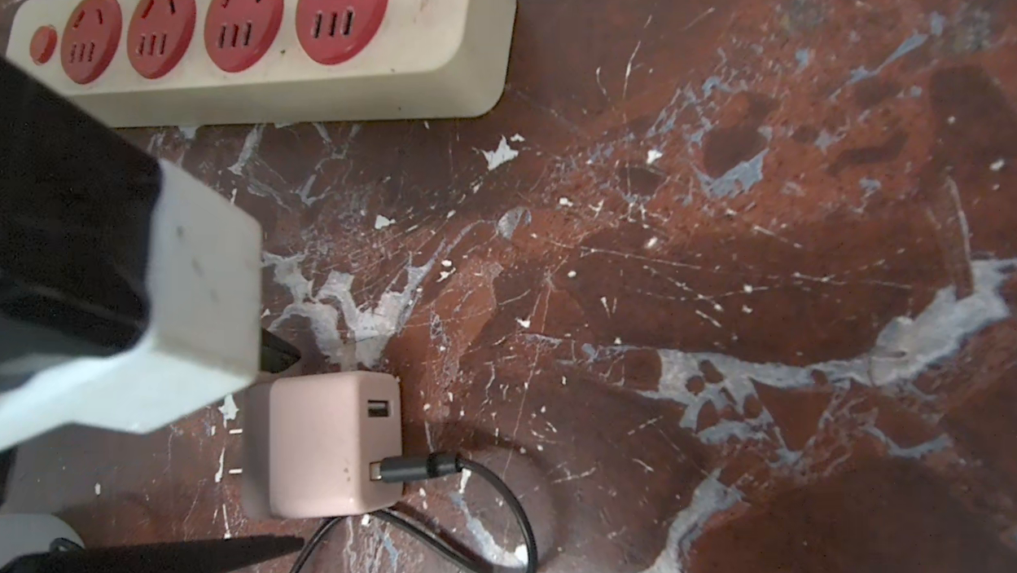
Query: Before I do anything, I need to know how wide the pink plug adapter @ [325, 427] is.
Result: About 4.9 centimeters across.
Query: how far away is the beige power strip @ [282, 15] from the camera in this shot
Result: The beige power strip @ [282, 15] sits about 19.2 centimeters away.
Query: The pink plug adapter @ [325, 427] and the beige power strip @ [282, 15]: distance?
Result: My estimate is 13.4 centimeters.
